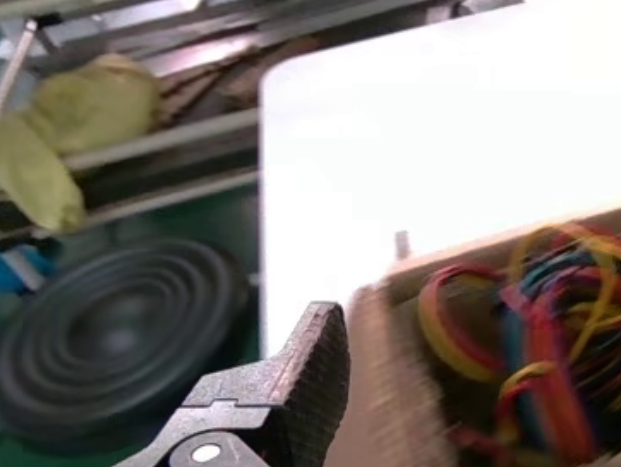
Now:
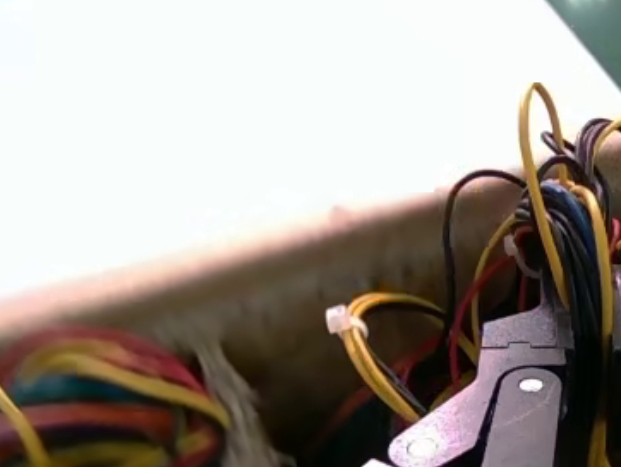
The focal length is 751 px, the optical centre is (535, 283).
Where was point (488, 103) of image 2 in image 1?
out of view
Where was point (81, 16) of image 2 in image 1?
[394, 77]
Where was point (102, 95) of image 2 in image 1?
[417, 136]
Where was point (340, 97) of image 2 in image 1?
[605, 131]
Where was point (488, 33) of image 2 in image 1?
out of view
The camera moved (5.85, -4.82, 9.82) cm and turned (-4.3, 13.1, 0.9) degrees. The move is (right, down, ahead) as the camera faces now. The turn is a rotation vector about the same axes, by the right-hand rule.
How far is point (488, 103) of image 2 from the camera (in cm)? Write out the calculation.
Same point in image 1: out of view, so can't triangulate
Depth by eye ≈ 60.6 cm
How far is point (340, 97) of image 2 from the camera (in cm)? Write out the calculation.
Same point in image 1: (605, 131)
Lens distortion: small
With the camera's turn undone = (605, 131) rotated by (4.3, -13.1, -0.9) degrees = (429, 70)
Shift in x = 429 − 340 = 89 px
Pixels from centre = 429 − 535 = -106 px
Depth = (focal length × move right − pixels from centre × move ahead) ÷ shift = (751 × 5.85 − (-106) × 9.82) ÷ 89 = (4393.35 − (-1040.92)) ÷ 89 = 5434.27 ÷ 89 = 61.1 cm
